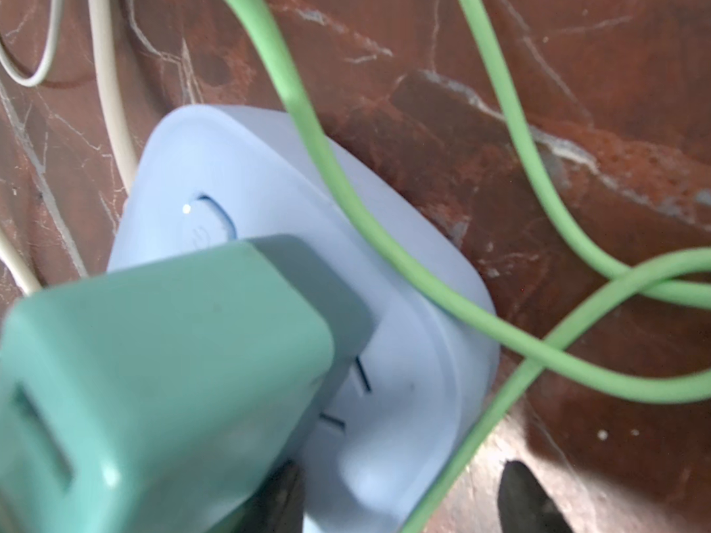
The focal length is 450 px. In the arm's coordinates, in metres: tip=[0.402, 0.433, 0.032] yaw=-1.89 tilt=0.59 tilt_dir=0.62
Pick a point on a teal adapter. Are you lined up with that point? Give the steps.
Teal adapter: pixel (164, 416)
Where the gripper would land: (391, 480)
Gap right in the picture ≈ -0.001 m
Gap up in the picture ≈ 0.038 m
Picture right, in the arm's axes = (cos(yaw), sin(yaw)) = (cos(-1.89), sin(-1.89)) = (-0.314, -0.949)
Picture up, in the arm's axes = (-sin(yaw), cos(yaw)) = (0.949, -0.314)
Move = gap right × picture right + gap up × picture up = -0.001 × (-0.314, -0.949) + 0.038 × (0.949, -0.314) = (0.036, -0.011) m
Target = tip + move = (0.402, 0.433) + (0.036, -0.011) = (0.438, 0.422) m
Distance to move = √(0.036² + (-0.011)²) = 0.038 m
Lined up (within 0.02 m)? 0.038 ≥ 0.02, so no
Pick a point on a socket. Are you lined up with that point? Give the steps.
Socket: pixel (382, 388)
Where the gripper would land: (391, 480)
Gap right in the picture ≈ 0.003 m
Gap up in the picture ≈ 0.024 m
Picture right, in the arm's axes = (cos(yaw), sin(yaw)) = (cos(-1.89), sin(-1.89)) = (-0.314, -0.949)
Picture up, in the arm's axes = (-sin(yaw), cos(yaw)) = (0.949, -0.314)
Move = gap right × picture right + gap up × picture up = 0.003 × (-0.314, -0.949) + 0.024 × (0.949, -0.314) = (0.022, -0.010) m
Target = tip + move = (0.402, 0.433) + (0.022, -0.010) = (0.424, 0.423) m
Distance to move = √(0.022² + (-0.010)²) = 0.024 m
Lined up (within 0.02 m)? 0.024 ≥ 0.02, so no
